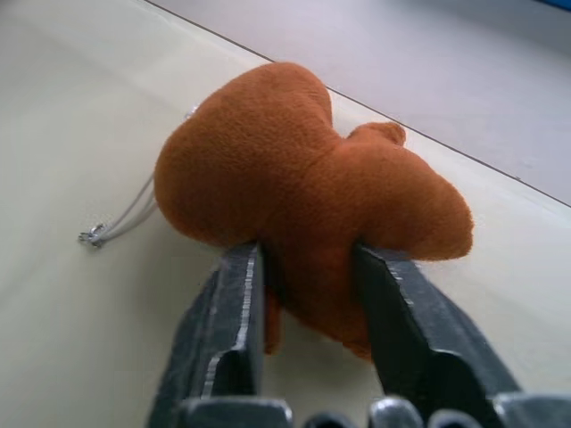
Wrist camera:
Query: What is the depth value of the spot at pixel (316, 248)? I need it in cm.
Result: 8.8 cm
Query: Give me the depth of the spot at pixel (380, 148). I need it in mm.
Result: 94 mm
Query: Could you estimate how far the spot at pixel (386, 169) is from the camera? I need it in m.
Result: 0.090 m
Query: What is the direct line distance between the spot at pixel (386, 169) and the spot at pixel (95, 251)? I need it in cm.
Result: 10.5 cm
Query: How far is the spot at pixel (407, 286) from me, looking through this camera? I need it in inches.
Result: 2.7 in
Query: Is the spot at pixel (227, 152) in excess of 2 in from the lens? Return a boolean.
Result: True
